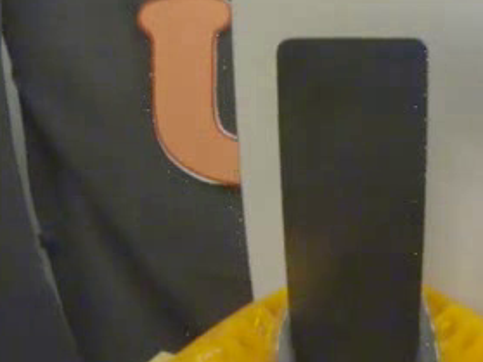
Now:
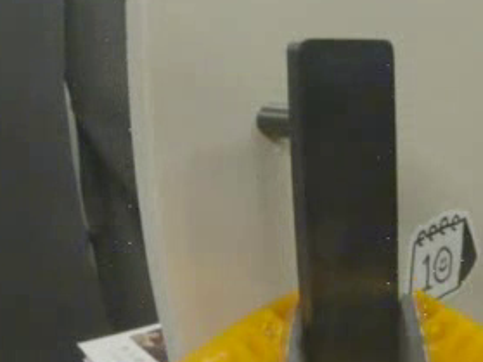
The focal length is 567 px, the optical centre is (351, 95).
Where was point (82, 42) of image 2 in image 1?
out of view
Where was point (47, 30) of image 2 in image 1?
out of view
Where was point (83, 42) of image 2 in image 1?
out of view
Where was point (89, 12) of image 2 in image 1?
out of view
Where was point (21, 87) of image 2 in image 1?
out of view
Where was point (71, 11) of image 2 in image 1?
out of view
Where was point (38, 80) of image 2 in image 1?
out of view
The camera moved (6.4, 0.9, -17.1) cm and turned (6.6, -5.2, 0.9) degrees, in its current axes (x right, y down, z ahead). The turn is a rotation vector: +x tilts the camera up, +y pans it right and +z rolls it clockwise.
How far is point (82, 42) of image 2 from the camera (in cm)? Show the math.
Same point in image 1: out of view, so can't triangulate
Depth ≈ 121.5 cm
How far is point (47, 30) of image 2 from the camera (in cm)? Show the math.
Same point in image 1: out of view, so can't triangulate
Depth ≈ 116.9 cm
